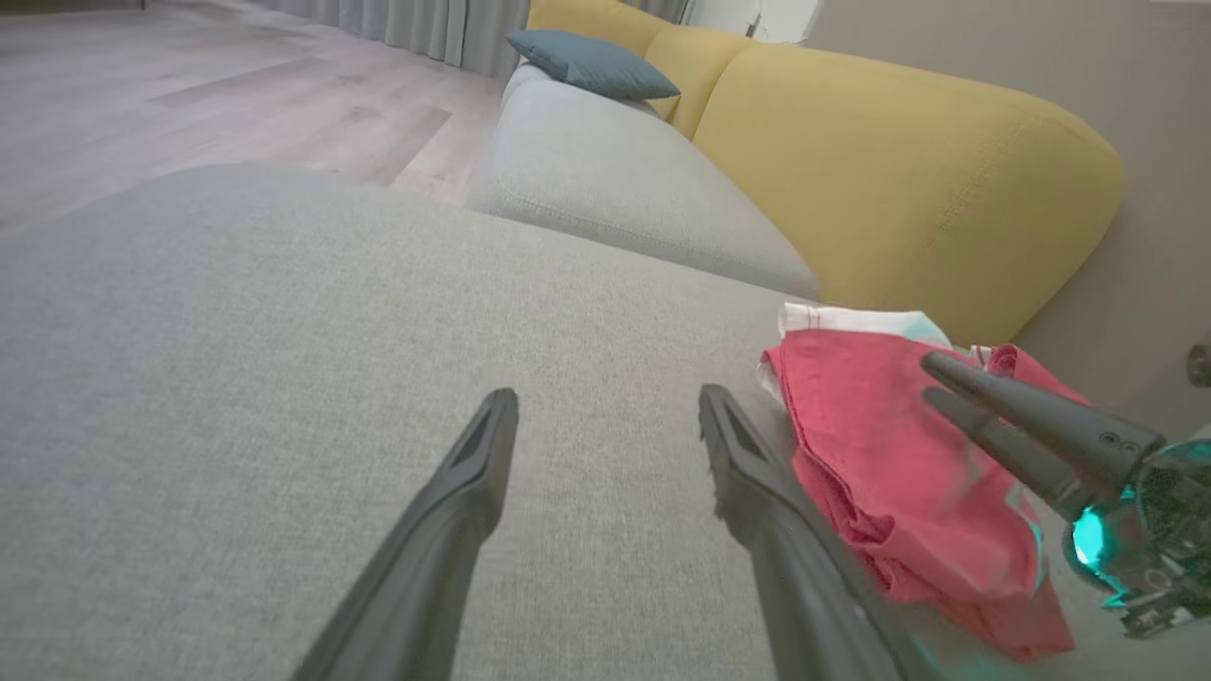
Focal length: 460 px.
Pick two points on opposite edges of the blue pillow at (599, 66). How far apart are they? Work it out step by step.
True span ≈ 66.5 cm
Opposite edges: (507, 36), (680, 93)
Apparent span = √((680 - 507)² + (93 - 36)²) = 182 px
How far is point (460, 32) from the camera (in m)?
3.078
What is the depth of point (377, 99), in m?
1.938
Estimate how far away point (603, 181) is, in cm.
68.6
